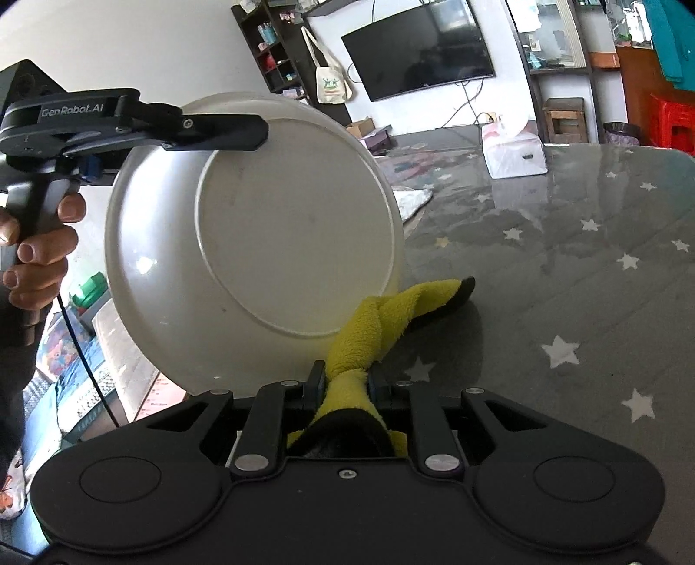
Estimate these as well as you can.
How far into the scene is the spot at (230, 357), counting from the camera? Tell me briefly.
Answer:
Around 16.2 cm.
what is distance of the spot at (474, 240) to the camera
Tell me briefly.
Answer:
32.4 cm or so.
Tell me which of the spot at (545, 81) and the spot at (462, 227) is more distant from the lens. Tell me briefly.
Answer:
The spot at (545, 81) lies farther out.
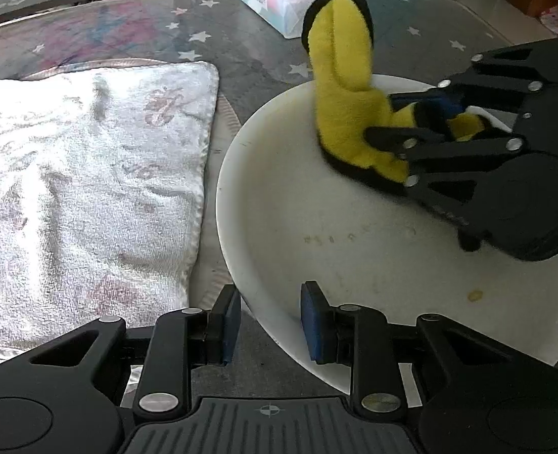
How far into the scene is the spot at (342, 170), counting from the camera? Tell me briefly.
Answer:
Around 23.6 cm.
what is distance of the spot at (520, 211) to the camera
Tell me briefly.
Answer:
12.2 cm or so.
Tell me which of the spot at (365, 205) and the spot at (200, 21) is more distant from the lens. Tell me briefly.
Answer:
The spot at (200, 21) lies farther out.
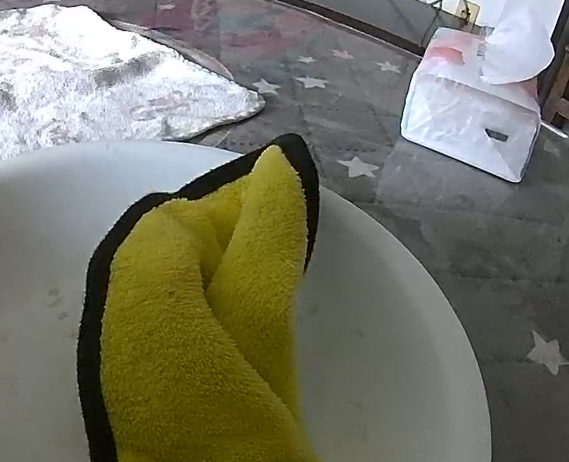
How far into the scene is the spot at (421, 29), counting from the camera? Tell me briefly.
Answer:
Around 193.9 cm.
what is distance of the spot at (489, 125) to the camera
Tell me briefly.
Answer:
35.5 cm or so.
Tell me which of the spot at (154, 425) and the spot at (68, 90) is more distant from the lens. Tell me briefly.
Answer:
The spot at (68, 90) lies farther out.
